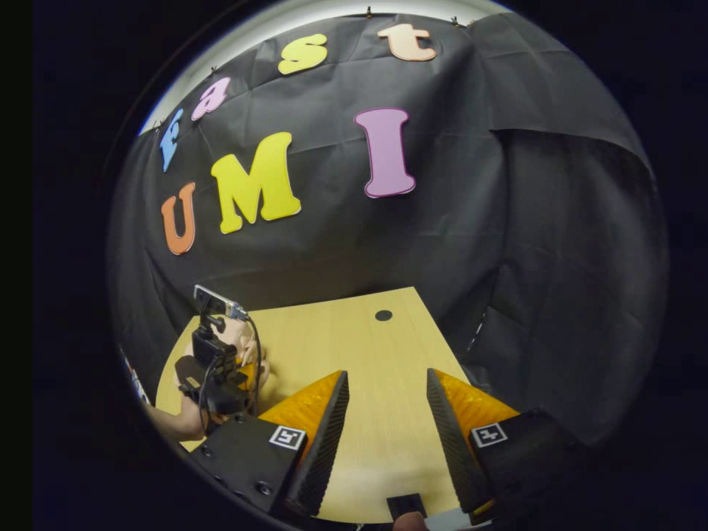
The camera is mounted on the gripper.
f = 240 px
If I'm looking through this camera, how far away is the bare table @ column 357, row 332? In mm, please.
Estimated at 710 millimeters.

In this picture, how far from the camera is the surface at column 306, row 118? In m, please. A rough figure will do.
0.62 meters.

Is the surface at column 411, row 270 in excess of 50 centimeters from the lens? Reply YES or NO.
YES

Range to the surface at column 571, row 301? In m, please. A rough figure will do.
Somewhere near 0.54 meters.

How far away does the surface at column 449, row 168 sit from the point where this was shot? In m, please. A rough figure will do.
0.71 meters from the camera.

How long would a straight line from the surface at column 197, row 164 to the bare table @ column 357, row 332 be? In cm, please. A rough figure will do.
Looks like 89 centimeters.

